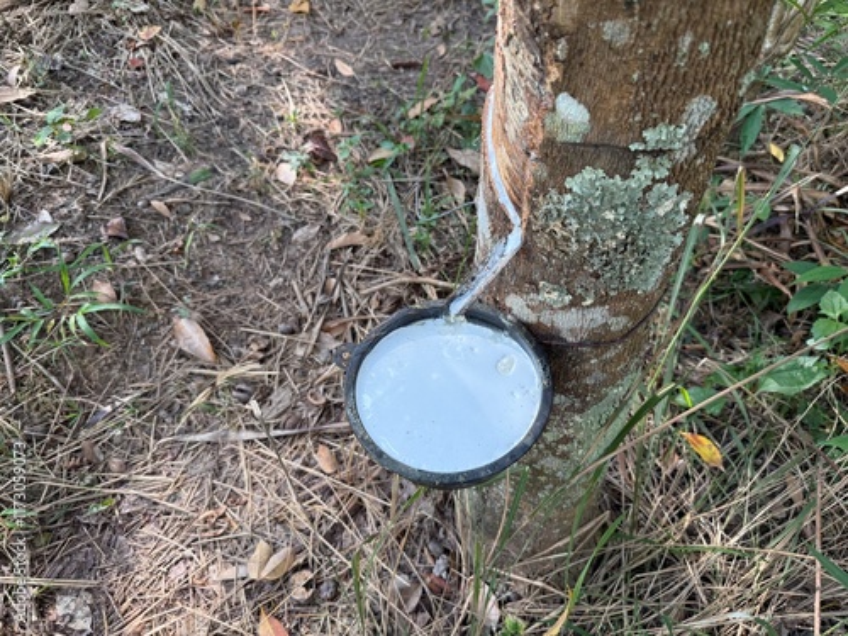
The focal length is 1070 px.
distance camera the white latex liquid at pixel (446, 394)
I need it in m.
0.761

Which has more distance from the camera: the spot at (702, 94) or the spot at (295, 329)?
spot at (295, 329)

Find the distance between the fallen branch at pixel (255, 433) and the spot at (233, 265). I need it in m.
0.212

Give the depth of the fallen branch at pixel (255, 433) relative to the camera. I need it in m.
1.097

